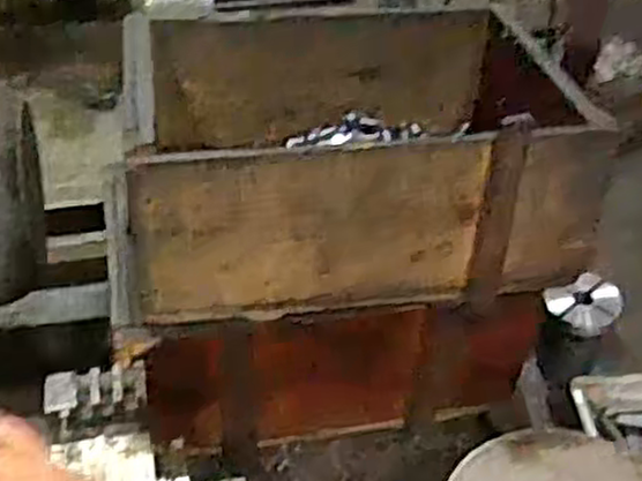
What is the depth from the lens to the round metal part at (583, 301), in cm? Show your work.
Edge pixels: (544, 304), (624, 304)
Physical size across the line of sight ~ 7.5 cm
Apparent size = 624 - 544 = 80 px
Focal length ~ 860 px
Depth = focal length * physical size / apparent size = 860 * 7.5 / 80 = 80.6 cm
